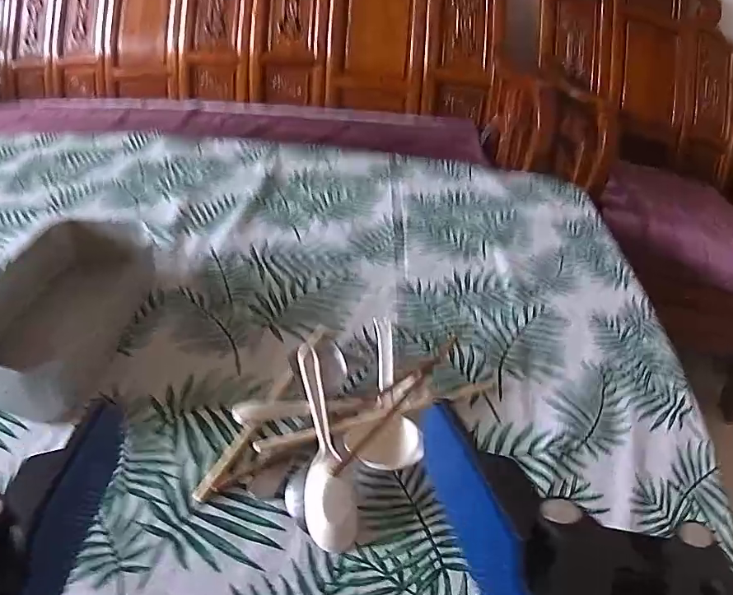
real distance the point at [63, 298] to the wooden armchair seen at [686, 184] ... 1.457 metres
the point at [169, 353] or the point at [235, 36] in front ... the point at [169, 353]
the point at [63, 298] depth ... 0.418 metres
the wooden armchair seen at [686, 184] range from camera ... 1.194 metres
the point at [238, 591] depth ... 0.244 metres
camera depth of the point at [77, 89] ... 1.342 metres
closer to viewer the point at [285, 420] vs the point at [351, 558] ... the point at [351, 558]
